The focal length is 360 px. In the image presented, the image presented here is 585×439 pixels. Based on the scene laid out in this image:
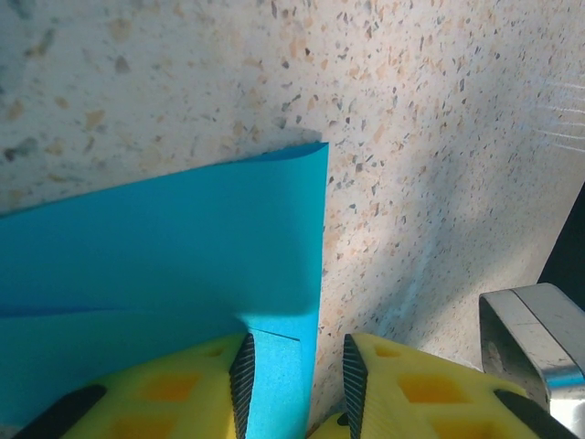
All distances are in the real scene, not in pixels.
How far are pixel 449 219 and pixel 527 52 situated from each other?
82 mm

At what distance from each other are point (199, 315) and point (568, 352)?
0.095 m

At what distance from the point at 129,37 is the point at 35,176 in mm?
23

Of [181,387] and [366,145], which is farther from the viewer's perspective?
[366,145]

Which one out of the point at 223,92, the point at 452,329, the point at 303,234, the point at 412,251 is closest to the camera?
the point at 223,92

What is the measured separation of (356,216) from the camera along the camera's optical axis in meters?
0.109

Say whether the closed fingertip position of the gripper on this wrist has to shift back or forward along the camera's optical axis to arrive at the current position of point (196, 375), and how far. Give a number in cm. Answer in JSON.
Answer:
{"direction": "back", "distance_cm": 2.6}

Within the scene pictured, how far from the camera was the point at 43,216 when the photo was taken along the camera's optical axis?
0.051m

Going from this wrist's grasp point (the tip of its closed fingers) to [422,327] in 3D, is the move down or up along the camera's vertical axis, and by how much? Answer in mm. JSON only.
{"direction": "down", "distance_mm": 28}

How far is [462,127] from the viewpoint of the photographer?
14.0cm

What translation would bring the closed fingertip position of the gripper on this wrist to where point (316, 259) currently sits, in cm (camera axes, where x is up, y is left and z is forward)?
(2.3, -0.5, 0.5)

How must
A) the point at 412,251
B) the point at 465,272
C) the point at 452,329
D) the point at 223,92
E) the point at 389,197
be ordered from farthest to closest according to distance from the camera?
the point at 452,329 → the point at 465,272 → the point at 412,251 → the point at 389,197 → the point at 223,92

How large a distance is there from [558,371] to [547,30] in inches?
6.24

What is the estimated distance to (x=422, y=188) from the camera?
0.442 feet

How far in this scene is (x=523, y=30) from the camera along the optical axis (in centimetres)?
14.7

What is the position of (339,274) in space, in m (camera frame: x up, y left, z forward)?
(-0.018, -0.015, 0.115)

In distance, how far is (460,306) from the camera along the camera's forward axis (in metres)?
0.245

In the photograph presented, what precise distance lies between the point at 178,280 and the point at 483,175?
0.541 feet

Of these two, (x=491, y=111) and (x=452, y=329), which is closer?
(x=491, y=111)

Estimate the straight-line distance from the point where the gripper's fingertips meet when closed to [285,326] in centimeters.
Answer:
0.8

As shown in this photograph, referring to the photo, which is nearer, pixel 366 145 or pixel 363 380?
pixel 363 380

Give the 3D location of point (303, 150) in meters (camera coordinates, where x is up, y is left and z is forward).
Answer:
(0.016, -0.003, 0.081)

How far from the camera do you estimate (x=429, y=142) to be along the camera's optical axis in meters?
0.125

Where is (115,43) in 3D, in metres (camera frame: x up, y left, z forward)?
(0.025, 0.025, 0.049)

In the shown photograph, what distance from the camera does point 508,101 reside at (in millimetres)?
166

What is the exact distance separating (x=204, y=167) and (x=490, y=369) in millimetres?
124

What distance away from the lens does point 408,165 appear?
0.395ft
